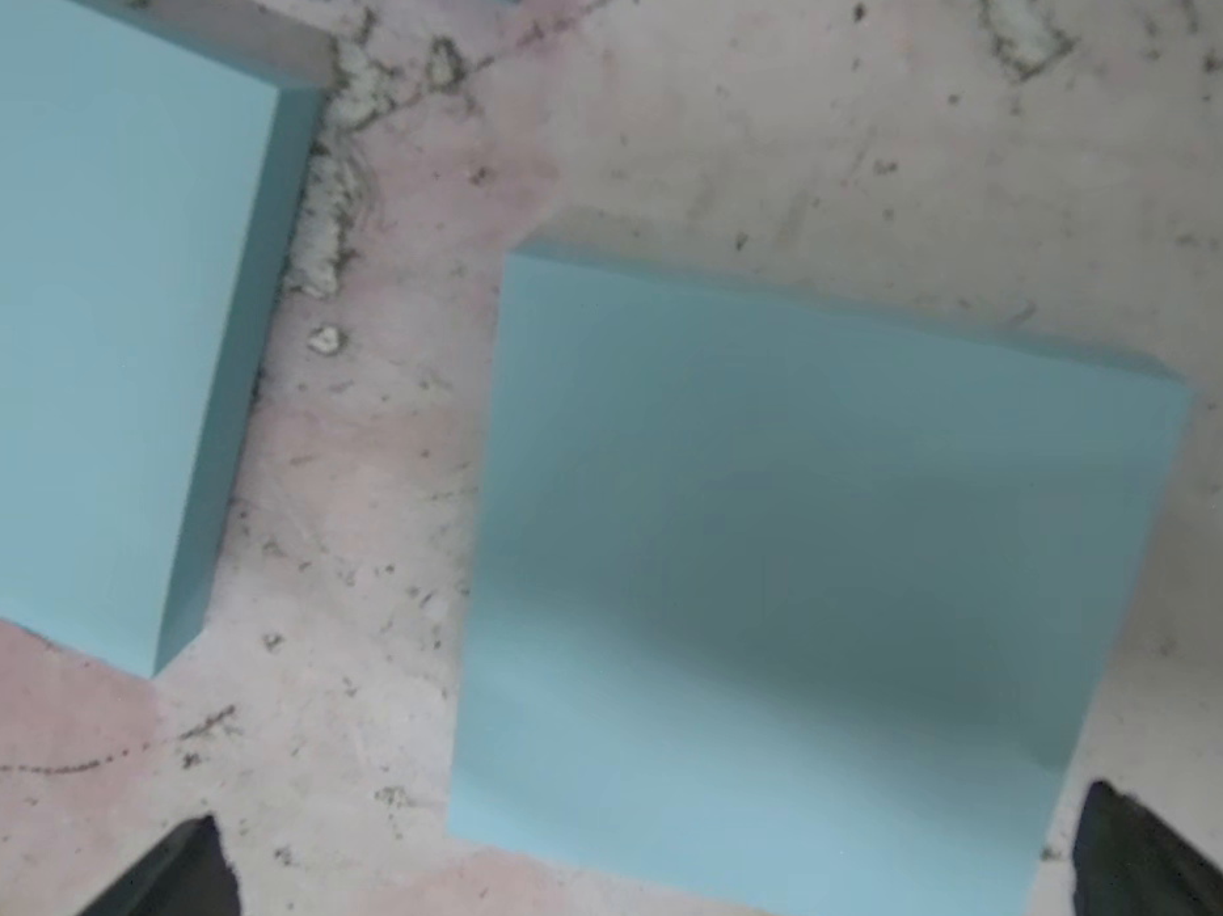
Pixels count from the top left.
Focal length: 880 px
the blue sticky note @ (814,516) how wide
about 7.6 centimetres
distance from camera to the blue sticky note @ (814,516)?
about 10.7 centimetres
